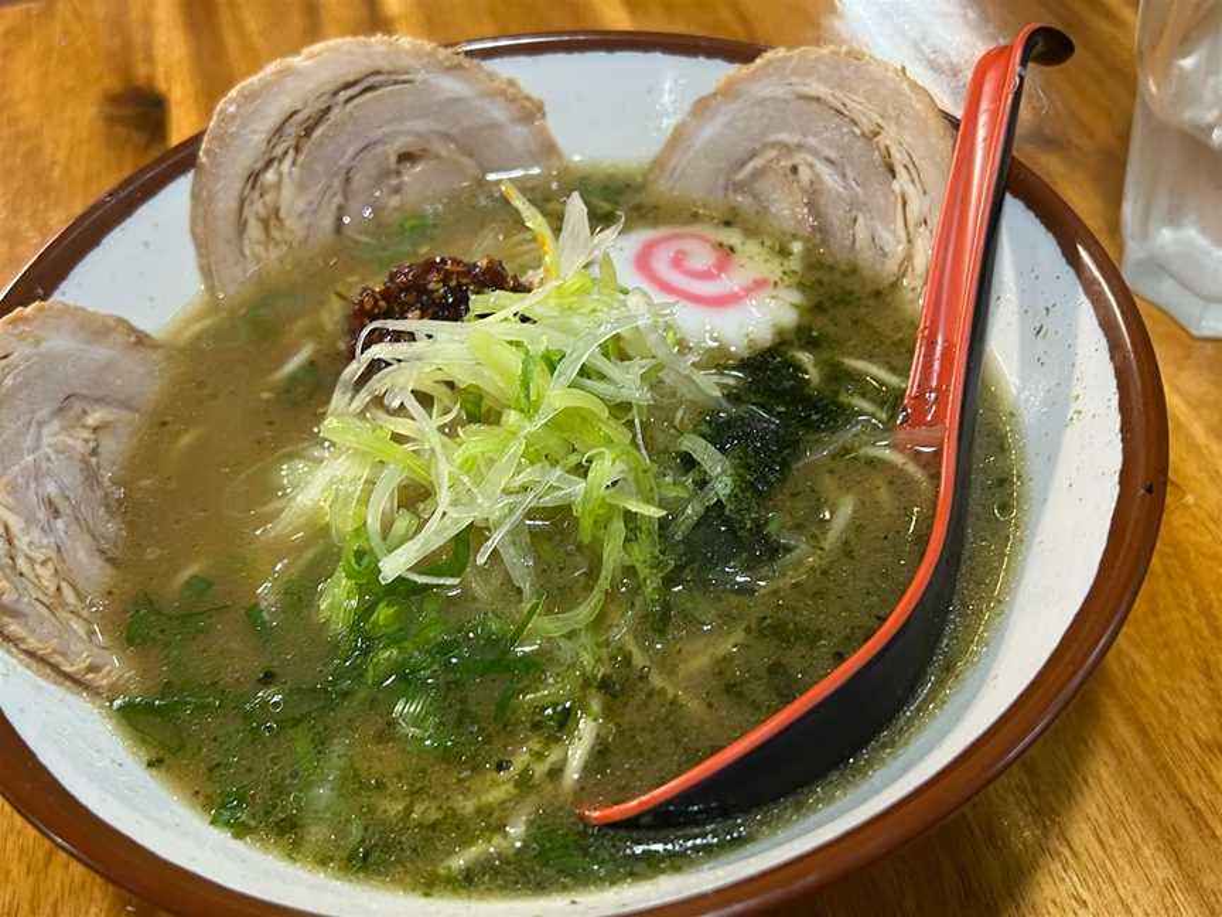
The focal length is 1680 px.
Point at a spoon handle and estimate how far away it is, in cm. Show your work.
Position in the image: (970, 229)
Edge pixels: (925, 442), (1027, 26)
Size in the image = √((1027 − 925)² + (442 − 26)²) = 428 px
True size ≈ 8.0 cm
Distance from the camera = focal length × true size ÷ size in the image = 1680 × 8.0 ÷ 428 = 31.4 cm
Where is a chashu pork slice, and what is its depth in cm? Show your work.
Position in the image: (352, 146)
Edge pixels: (191, 200), (533, 98)
Size in the image = √((533 − 191)² + (200 − 98)²) = 357 px
True size ≈ 7.8 cm
Distance from the camera = focal length × true size ÷ size in the image = 1680 × 7.8 ÷ 357 = 36.7 cm
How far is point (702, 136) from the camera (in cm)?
36.8
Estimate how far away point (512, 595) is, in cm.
29.3
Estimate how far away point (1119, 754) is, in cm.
27.5
